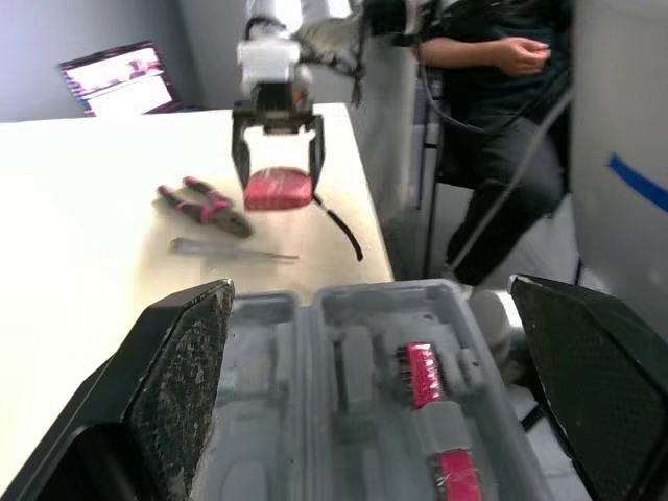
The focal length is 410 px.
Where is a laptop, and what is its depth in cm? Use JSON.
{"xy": [121, 80], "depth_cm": 96.7}
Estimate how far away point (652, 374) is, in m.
0.06
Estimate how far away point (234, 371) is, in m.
0.28
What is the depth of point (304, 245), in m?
0.40
